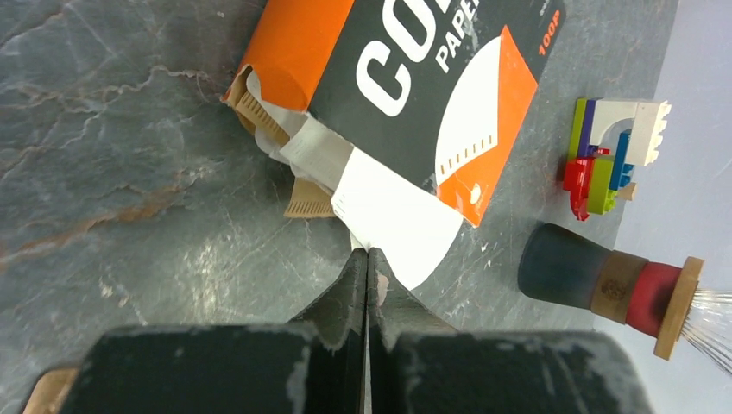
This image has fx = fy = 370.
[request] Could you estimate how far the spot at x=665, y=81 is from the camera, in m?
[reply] ~0.712 m
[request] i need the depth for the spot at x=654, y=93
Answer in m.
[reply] ~0.723 m
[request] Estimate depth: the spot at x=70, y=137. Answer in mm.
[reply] ~113 mm
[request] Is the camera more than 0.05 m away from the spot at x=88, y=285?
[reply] yes
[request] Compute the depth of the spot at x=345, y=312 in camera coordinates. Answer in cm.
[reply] ~8.3 cm
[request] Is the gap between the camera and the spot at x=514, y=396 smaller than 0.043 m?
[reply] yes
